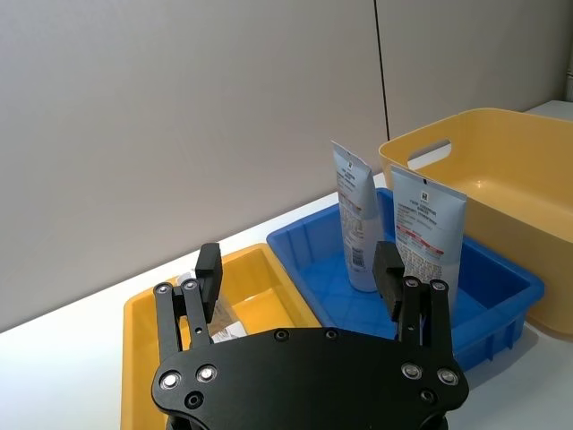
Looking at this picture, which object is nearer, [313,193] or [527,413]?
[527,413]

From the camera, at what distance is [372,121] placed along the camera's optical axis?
2.122 ft

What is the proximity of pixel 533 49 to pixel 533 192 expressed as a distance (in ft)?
1.315

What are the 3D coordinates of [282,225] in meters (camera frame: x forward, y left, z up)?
(0.589, 0.006, -0.017)

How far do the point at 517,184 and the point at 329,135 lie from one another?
29.7 cm

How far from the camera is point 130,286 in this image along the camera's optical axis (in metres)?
0.522

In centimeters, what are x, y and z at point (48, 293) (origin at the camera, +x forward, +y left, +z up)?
(49.4, 33.7, -11.1)

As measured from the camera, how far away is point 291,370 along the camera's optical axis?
11.3 centimetres

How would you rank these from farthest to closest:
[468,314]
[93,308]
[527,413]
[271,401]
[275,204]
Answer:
[275,204] > [93,308] > [468,314] > [527,413] > [271,401]

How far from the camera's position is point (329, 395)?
0.349ft

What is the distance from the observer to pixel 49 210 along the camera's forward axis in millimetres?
454

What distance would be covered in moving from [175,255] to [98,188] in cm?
15.7

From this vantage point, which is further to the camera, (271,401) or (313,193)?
(313,193)

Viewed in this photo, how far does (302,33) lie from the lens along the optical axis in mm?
517

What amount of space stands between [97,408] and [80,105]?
348mm

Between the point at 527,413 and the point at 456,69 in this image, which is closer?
the point at 527,413

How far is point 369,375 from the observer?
0.364ft

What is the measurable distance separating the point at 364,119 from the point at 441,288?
53.1 cm

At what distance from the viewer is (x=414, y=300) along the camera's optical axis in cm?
14.9

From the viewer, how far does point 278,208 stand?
2.036 ft

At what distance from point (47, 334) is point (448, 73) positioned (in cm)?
75.8

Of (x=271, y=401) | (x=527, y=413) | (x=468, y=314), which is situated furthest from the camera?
(x=468, y=314)

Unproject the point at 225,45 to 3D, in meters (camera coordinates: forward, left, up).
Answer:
(0.476, 0.083, 0.231)
